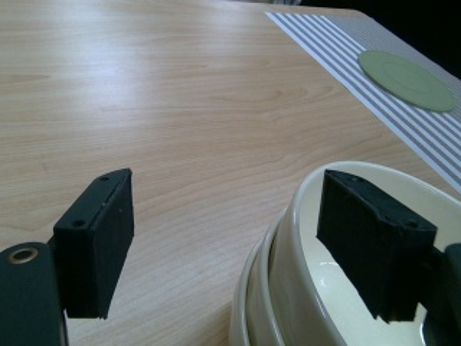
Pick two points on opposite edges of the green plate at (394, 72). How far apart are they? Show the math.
Actual size ~ 16.0 cm
Opposite edges: (358, 56), (454, 104)
Size in the image = sqrt((454 - 358)**2 + (104 - 56)**2) = 107 px
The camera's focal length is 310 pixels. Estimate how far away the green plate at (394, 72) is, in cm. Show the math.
Depth = focal length * actual size / size in the image = 310 * 16.0 / 107 = 46.4 cm
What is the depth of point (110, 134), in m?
0.266
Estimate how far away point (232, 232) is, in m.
0.233
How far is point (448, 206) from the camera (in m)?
0.142
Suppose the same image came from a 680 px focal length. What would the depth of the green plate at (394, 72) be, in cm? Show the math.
Depth = focal length * actual size / size in the image = 680 * 16.0 / 107 = 101.7 cm
